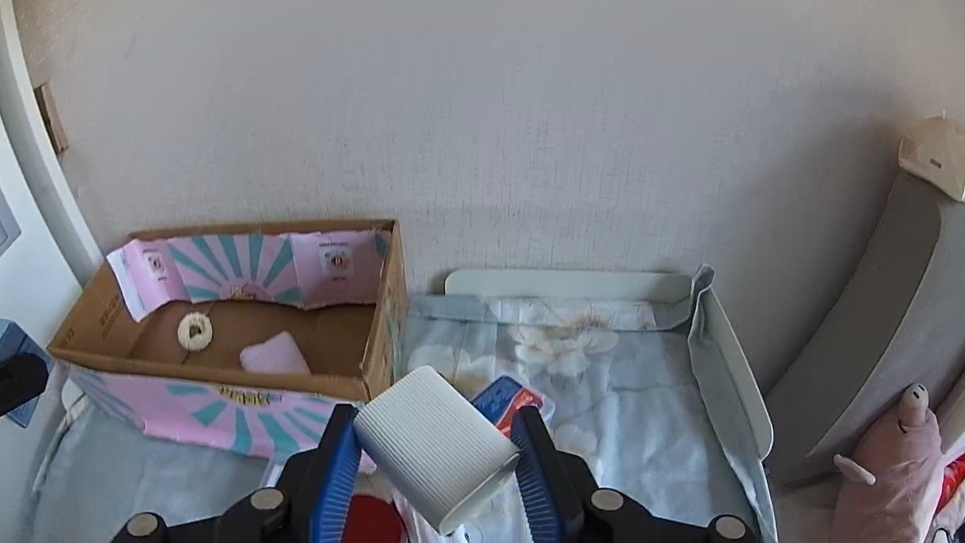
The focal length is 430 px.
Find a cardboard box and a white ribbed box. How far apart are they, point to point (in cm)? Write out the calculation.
Cardboard box: pixel (348, 346), depth ≈ 38.2 cm
White ribbed box: pixel (441, 453), depth ≈ 10.1 cm
Offset across the image ≈ 7.8 cm
Depth offset = 38.2 − 10.1 = 28.1 cm
Total distance = √(offset across the image² + depth offset²) = √(7.8² + 28.1²) = 29.2 cm
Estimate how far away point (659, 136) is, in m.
0.290
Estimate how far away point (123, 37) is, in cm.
23.8
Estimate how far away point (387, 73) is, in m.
0.280
